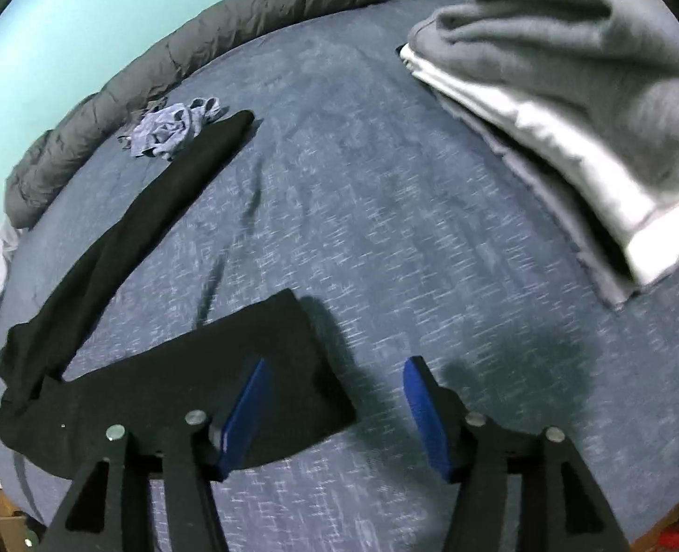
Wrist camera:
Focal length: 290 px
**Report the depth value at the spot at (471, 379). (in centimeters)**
I'd estimate 15.9 centimeters.

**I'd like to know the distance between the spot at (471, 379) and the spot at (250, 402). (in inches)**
It comes to 5.3 inches.

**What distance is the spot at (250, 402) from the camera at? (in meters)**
The camera is 0.089 meters from the spot at (250, 402).

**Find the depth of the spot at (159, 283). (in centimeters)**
I'd say 28.9 centimeters.

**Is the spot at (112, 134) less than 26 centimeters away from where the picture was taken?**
no

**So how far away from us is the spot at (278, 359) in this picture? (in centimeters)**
It's 19.4 centimeters away.

